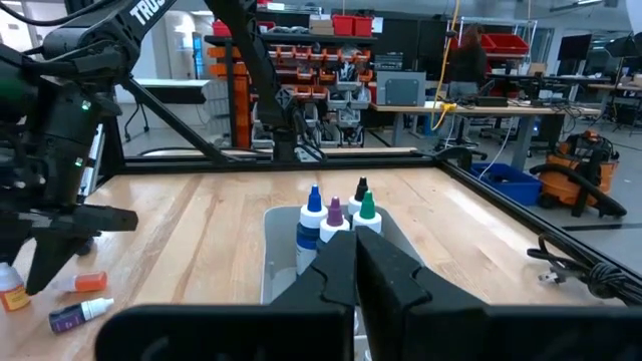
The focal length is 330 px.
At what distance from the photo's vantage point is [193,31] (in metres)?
4.337

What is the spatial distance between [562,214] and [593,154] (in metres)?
0.464

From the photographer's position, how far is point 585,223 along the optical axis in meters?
2.265

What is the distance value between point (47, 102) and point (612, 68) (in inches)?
208.51

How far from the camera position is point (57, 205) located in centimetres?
30.4

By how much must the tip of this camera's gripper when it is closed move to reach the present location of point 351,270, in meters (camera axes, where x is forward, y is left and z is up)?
(-0.037, 0.004, -0.001)

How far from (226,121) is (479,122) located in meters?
3.052

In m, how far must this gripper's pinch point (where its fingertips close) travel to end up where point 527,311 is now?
0.076

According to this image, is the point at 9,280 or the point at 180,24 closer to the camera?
the point at 9,280

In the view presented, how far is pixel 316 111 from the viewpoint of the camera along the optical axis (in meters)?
2.224

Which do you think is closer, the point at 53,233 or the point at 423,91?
the point at 53,233

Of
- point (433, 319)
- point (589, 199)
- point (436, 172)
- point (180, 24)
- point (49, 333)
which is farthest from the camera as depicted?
point (180, 24)

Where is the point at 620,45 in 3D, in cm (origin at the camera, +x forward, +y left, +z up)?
(380.7, -350.9, 161.3)

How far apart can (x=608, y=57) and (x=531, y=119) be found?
2.288m

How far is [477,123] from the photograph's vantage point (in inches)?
156.76

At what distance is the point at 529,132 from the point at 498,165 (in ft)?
1.239

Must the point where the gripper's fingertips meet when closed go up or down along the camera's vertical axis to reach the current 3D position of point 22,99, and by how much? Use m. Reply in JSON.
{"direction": "up", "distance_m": 0.091}

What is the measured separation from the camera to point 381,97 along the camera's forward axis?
2.251m

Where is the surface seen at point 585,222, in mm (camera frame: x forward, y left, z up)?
(2281, -1861, -281)

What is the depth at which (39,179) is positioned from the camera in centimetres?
29.1

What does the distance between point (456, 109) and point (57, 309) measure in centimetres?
237.6

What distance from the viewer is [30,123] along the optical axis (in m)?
0.299

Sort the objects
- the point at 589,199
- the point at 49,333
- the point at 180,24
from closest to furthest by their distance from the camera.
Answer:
the point at 49,333 < the point at 589,199 < the point at 180,24

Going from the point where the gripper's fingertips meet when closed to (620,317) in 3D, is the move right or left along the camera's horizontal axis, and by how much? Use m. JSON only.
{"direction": "right", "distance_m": 0.021}

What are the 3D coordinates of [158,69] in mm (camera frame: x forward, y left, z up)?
(4364, 2210, 1524)

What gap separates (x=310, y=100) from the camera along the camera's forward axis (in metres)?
2.196

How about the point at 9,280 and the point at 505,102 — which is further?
the point at 505,102
